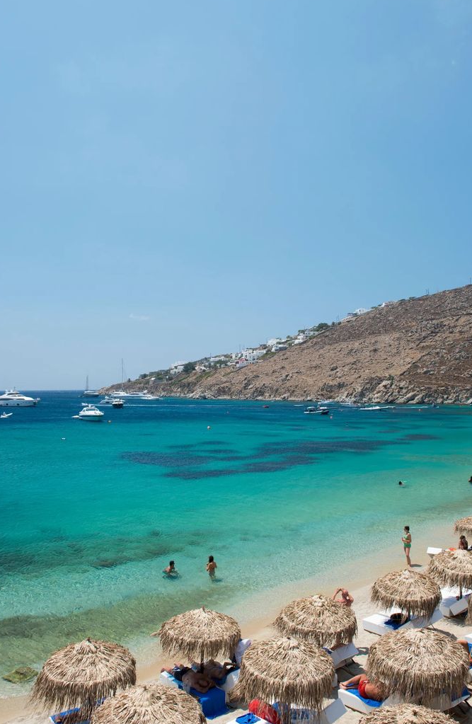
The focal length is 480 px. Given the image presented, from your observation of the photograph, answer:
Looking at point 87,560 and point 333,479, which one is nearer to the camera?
point 87,560

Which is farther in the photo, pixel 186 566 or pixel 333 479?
pixel 333 479

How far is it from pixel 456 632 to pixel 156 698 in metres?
8.37

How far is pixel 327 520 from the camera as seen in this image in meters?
21.4

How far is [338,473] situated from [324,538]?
1392 centimetres

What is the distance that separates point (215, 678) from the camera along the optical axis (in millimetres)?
8896

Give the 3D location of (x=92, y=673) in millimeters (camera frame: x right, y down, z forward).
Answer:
(-2219, 4837, 7343)

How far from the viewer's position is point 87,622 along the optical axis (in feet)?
40.7

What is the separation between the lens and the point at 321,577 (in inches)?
598

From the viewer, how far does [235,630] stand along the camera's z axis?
889 centimetres

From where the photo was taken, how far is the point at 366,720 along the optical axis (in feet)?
20.0

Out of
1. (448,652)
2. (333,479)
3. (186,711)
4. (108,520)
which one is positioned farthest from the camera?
(333,479)

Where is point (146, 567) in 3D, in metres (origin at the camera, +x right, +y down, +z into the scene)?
(-3.06, 7.08, 16.25)

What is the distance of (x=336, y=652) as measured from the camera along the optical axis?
9418 mm

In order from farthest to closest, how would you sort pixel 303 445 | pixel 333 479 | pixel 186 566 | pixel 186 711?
1. pixel 303 445
2. pixel 333 479
3. pixel 186 566
4. pixel 186 711

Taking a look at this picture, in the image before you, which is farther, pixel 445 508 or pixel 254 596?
pixel 445 508

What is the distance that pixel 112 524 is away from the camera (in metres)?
21.4

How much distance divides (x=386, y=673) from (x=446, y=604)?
18.2 ft

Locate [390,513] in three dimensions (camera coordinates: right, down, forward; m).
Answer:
(7.39, 7.29, 22.58)

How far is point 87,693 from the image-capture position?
23.5 feet

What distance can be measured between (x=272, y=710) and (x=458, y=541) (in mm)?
13610

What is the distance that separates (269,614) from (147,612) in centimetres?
333

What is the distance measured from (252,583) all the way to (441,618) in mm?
5688
